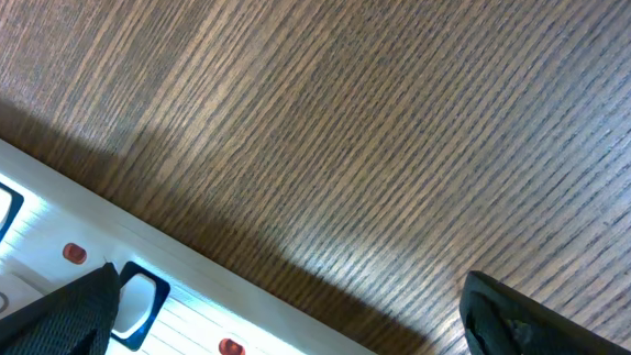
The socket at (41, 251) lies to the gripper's left.
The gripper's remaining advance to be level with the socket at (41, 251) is 0.014 metres.
